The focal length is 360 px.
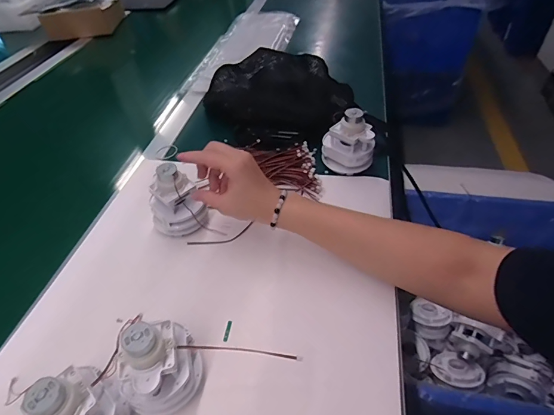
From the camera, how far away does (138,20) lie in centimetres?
119.9

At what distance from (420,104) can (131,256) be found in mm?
1761

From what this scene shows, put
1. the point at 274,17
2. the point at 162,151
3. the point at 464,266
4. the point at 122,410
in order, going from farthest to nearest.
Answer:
the point at 274,17 → the point at 162,151 → the point at 464,266 → the point at 122,410

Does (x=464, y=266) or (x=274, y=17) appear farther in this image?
(x=274, y=17)

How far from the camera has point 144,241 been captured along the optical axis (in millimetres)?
432

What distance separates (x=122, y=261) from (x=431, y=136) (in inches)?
72.31

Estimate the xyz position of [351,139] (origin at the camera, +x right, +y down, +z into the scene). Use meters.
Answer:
(0.097, -0.090, 0.486)

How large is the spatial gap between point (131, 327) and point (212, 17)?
1707 millimetres

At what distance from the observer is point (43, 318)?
0.364 meters

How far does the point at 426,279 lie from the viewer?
0.344m

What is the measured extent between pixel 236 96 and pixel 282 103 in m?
0.076

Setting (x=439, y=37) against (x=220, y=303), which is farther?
(x=439, y=37)

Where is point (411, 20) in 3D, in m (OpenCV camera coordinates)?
(0.570, -0.805, 1.596)

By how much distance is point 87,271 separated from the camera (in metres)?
0.404

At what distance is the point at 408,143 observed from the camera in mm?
1952

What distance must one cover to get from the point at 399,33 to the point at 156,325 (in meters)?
1.728

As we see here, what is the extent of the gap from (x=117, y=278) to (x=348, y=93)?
0.415m

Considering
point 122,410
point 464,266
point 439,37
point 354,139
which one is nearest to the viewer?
point 122,410

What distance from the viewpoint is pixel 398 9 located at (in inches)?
62.34

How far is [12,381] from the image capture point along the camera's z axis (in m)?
0.316

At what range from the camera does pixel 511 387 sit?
574 mm

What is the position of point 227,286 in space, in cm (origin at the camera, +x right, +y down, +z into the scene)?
(-5.6, 8.7, 39.2)

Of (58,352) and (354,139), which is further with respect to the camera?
(354,139)
